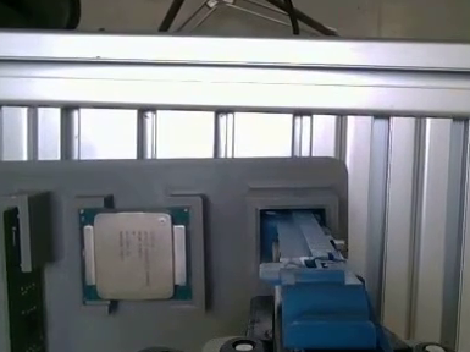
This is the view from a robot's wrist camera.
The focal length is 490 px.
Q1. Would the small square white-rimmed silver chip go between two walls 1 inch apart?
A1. no

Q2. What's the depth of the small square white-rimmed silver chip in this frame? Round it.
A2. 9 inches

